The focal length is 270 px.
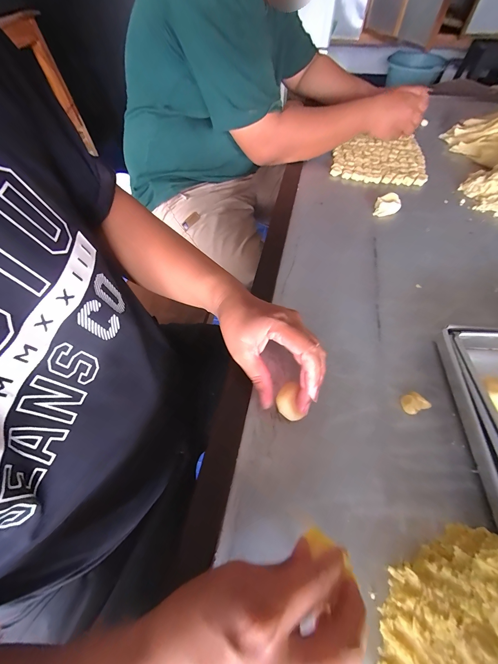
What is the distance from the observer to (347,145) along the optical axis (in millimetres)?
662

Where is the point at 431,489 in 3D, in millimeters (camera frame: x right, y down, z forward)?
(186, 160, 275)

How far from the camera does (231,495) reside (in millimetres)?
275

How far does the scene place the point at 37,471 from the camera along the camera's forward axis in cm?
21.1

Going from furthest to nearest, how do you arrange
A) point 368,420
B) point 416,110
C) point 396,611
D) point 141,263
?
1. point 416,110
2. point 141,263
3. point 368,420
4. point 396,611

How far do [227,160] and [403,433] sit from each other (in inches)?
28.08

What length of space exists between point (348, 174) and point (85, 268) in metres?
0.581

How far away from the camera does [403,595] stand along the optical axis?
22.6cm

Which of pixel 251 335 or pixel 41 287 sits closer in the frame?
pixel 41 287

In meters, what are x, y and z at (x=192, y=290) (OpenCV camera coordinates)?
(-0.067, -0.050, 0.323)

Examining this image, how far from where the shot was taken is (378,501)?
268 millimetres

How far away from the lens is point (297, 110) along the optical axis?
1.743ft

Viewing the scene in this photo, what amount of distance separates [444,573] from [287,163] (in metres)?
0.699

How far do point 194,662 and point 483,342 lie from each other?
1.349ft

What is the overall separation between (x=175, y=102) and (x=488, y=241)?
0.679 meters

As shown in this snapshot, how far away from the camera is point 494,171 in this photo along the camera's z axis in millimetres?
535

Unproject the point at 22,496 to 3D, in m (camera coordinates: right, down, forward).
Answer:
(-0.160, 0.116, 0.190)

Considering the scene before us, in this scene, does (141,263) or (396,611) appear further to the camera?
(141,263)

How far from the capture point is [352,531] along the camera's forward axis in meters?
0.255

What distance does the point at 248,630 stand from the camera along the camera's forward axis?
155mm

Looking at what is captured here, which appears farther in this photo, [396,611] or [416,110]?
[416,110]

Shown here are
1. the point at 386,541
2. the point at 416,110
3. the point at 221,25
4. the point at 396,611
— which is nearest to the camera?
the point at 396,611

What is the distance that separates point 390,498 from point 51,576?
34.0 cm
